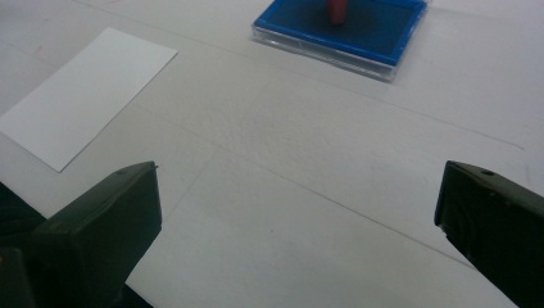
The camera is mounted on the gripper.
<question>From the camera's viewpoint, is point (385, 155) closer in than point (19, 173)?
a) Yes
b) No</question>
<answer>a</answer>
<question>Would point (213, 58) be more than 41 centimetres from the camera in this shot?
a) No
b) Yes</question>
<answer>a</answer>
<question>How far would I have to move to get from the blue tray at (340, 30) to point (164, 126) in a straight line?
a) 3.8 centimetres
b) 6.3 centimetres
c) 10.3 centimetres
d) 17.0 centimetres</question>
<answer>d</answer>
